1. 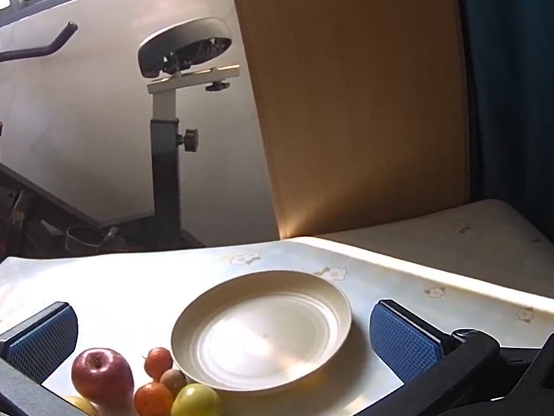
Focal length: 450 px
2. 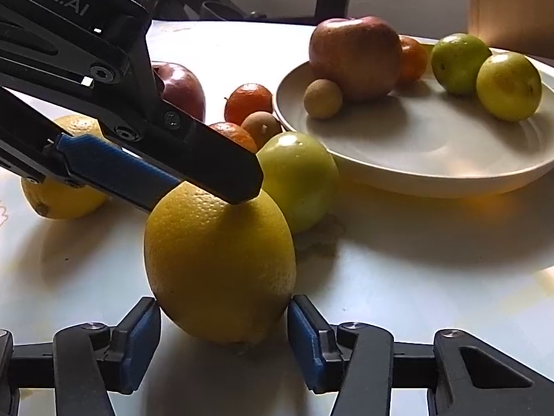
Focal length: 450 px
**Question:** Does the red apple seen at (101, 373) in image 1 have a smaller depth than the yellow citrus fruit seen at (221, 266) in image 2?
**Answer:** No.

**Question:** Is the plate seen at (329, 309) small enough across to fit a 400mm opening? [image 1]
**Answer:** Yes.

